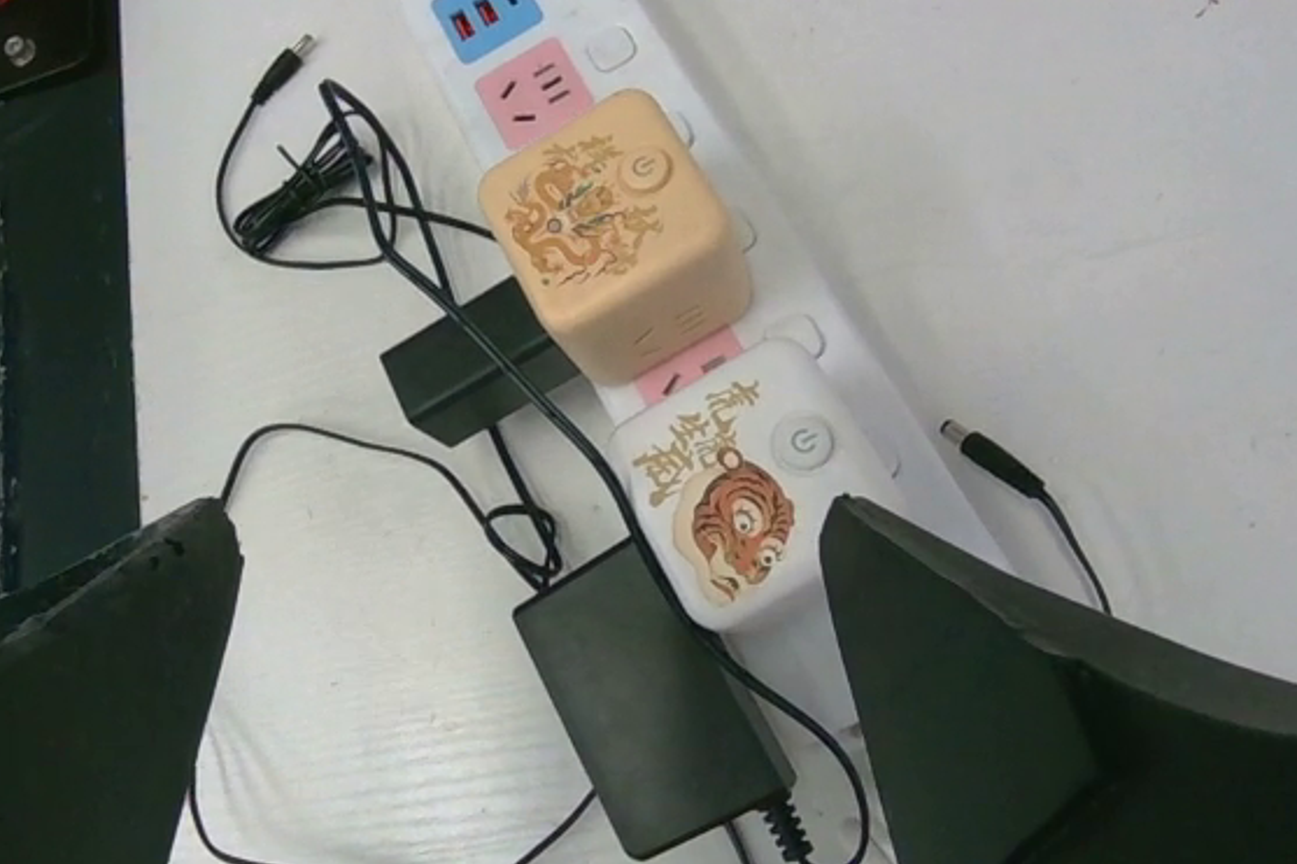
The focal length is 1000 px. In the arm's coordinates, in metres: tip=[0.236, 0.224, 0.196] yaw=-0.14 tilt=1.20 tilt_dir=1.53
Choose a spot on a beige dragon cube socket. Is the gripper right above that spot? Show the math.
Beige dragon cube socket: at (604, 208)
Spot straight below the gripper: (645, 588)
Offset right in the image ~ -0.004 m
Offset up in the image ~ 0.097 m
Image right, in the arm's axes = (cos(yaw), sin(yaw)) = (cos(-0.14), sin(-0.14)) = (0.990, -0.140)
Image up, in the arm's axes = (-sin(yaw), cos(yaw)) = (0.140, 0.990)
Move = offset right * image right + offset up * image up = -0.004 * (0.990, -0.140) + 0.097 * (0.140, 0.990) = (0.010, 0.097) m
New position = tip + move = (0.236, 0.224) + (0.010, 0.097) = (0.246, 0.321) m
Distance to move = sqrt(0.010**2 + 0.097**2) = 0.098 m
Lined up (within 0.02 m)? 0.098 >= 0.02, so no
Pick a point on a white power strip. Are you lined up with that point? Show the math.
White power strip: at (536, 33)
Spot straight below the gripper: (645, 588)
Offset right in the image ~ -0.038 m
Offset up in the image ~ 0.202 m
Image right, in the arm's axes = (cos(yaw), sin(yaw)) = (cos(-0.14), sin(-0.14)) = (0.990, -0.140)
Image up, in the arm's axes = (-sin(yaw), cos(yaw)) = (0.140, 0.990)
Move = offset right * image right + offset up * image up = -0.038 * (0.990, -0.140) + 0.202 * (0.140, 0.990) = (-0.009, 0.205) m
New position = tip + move = (0.236, 0.224) + (-0.009, 0.205) = (0.227, 0.429) m
Distance to move = sqrt((-0.009)**2 + 0.205**2) = 0.205 m
Lined up (within 0.02 m)? 0.205 >= 0.02, so no
